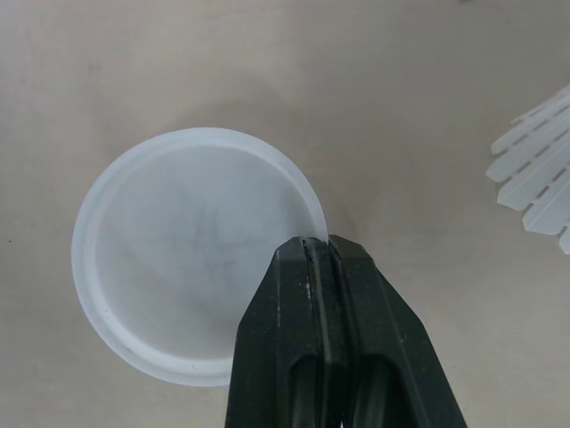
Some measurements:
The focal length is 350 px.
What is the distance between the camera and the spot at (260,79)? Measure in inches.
4.1 in
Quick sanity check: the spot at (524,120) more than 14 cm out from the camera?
no
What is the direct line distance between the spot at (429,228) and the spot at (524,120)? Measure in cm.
4.2 cm
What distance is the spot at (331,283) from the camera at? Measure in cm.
7.0 cm
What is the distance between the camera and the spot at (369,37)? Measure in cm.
10.2 cm
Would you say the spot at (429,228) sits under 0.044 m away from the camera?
no
